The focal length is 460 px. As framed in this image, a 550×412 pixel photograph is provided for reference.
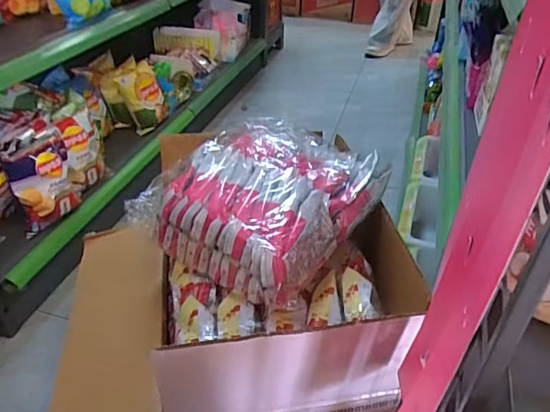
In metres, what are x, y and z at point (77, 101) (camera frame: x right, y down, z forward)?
(-0.525, -0.279, 1.238)

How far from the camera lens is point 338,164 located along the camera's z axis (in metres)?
0.691

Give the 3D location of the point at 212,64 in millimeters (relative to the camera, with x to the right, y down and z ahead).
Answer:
(-253, -571, 1881)

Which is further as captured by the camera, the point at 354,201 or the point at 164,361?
the point at 354,201

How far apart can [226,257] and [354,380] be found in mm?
224

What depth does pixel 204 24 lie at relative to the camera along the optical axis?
2098 mm

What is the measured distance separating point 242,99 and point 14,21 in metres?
1.085

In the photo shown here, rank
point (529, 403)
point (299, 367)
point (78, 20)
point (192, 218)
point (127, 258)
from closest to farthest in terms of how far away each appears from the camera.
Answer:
point (529, 403)
point (299, 367)
point (192, 218)
point (127, 258)
point (78, 20)

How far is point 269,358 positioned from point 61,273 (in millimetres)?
761

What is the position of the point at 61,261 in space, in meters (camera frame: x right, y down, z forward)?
(-0.502, 0.131, 1.094)

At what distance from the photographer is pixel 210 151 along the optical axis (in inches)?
28.33

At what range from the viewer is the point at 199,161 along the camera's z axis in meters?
0.710

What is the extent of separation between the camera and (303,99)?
231.4 cm

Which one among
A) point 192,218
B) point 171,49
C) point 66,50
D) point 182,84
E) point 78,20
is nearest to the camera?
point 192,218

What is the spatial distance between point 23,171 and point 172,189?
21.92 inches

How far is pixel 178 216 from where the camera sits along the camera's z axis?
651 mm

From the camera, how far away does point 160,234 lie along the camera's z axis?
0.706 m

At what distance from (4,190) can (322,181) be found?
75.9cm

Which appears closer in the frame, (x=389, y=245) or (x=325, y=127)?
(x=389, y=245)

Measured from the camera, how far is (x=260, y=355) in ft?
1.699

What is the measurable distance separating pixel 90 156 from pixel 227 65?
0.993 m

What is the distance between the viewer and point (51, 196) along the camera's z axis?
1044 millimetres

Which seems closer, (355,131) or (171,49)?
(171,49)
